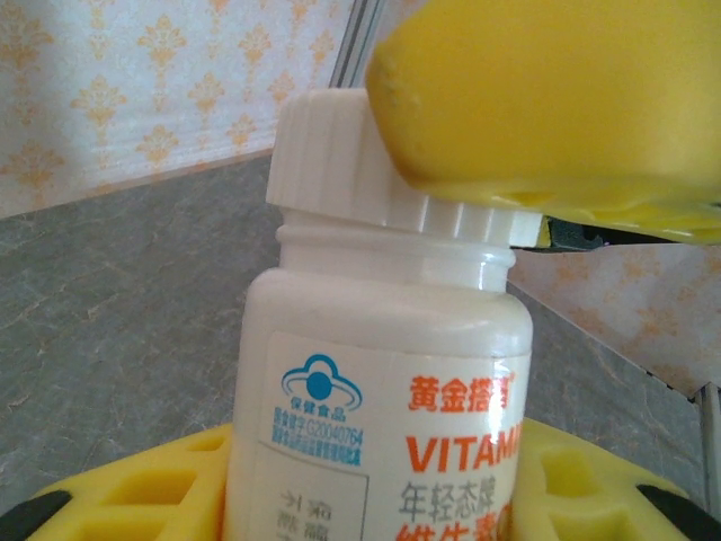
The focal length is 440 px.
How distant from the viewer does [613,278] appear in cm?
65.7

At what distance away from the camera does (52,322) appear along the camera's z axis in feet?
1.196

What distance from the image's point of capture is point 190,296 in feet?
1.429

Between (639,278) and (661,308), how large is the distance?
5.3cm

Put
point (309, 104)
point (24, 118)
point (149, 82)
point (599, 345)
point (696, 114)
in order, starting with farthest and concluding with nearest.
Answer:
point (599, 345) > point (149, 82) > point (24, 118) > point (309, 104) > point (696, 114)

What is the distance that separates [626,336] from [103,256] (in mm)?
719

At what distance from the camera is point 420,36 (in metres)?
0.047

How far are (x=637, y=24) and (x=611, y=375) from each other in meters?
0.629

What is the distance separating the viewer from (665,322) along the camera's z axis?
640mm

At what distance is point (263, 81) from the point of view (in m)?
0.642

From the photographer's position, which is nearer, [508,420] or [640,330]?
[508,420]

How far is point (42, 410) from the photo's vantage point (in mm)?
311

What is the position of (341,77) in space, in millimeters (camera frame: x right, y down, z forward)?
(-22, -333, 756)

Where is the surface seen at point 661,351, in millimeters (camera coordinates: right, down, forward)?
(458, 119, 655)

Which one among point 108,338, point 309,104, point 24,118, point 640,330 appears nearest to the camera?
point 309,104

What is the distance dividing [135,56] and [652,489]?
0.559 meters

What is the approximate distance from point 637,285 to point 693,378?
161 millimetres

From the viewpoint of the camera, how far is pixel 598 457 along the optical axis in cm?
7.1

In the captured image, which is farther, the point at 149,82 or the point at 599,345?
the point at 599,345

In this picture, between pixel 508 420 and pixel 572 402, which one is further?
pixel 572 402

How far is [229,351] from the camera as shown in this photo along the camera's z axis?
0.402m

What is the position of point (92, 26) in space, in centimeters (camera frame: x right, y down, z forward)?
(-25.1, -23.5, 42.1)

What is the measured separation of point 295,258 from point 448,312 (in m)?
0.023
